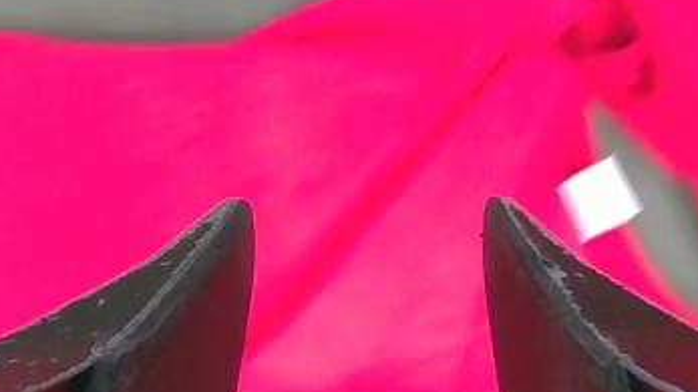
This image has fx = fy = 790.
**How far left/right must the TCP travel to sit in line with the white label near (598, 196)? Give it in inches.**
3.6 inches to the right

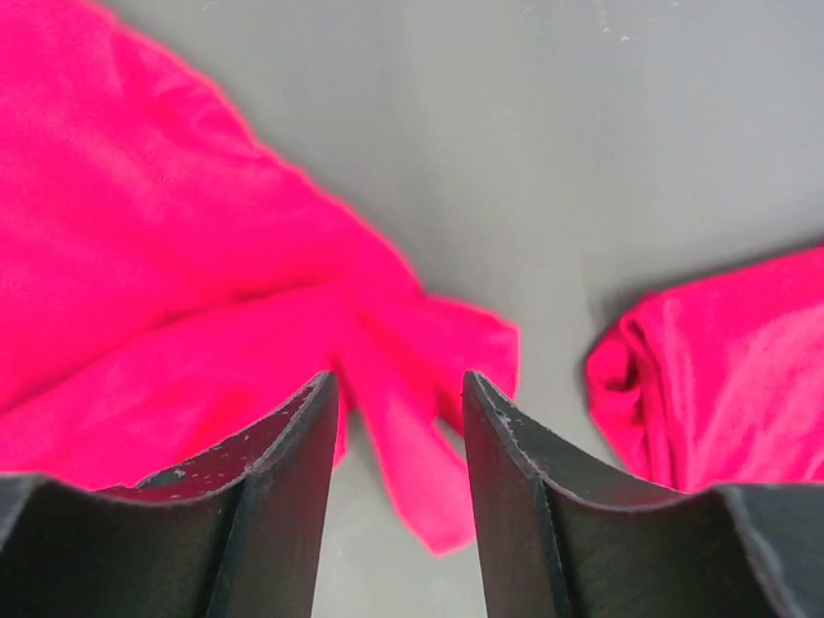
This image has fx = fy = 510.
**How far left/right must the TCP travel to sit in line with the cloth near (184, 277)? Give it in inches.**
4.0 inches to the left

